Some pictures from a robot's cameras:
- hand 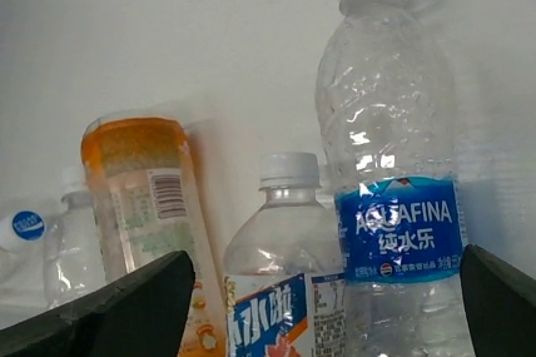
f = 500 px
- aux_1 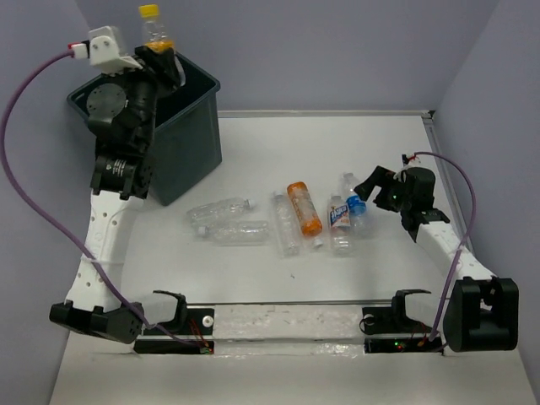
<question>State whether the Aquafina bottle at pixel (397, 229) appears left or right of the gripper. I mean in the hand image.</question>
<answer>Right</answer>
